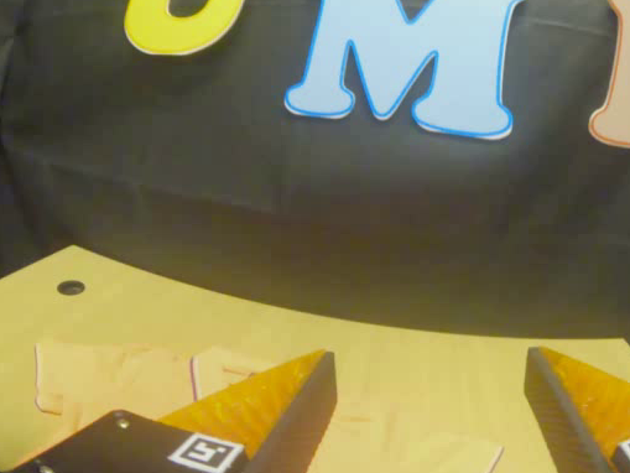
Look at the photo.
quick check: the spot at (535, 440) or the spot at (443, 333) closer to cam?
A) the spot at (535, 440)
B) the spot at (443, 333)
A
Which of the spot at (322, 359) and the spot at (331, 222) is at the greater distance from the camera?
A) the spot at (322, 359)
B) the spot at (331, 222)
B
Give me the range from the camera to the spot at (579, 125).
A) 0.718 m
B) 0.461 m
B
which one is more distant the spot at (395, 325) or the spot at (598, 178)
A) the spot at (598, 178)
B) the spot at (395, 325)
B
